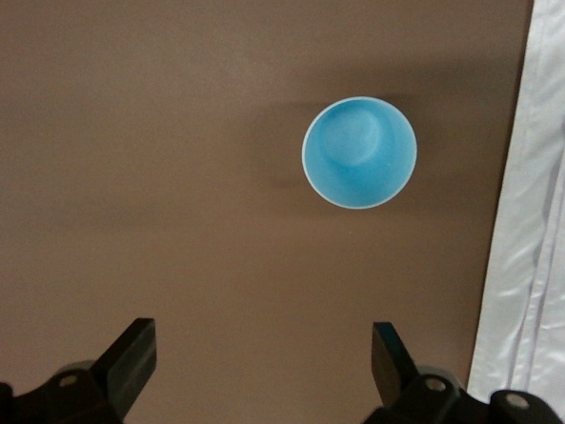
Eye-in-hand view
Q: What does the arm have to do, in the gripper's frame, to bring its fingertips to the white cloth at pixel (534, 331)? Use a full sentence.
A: Move 0.256 m to the right, 0.087 m down and 0.195 m forward.
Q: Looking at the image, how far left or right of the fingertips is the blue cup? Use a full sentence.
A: The sideways correction needed to align the end effector with the blue cup is 0.073 m to the right.
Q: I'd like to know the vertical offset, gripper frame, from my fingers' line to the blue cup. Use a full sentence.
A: The TCP, moving up or down in the tool frame to center on the blue cup, needs to go 0.098 m up.
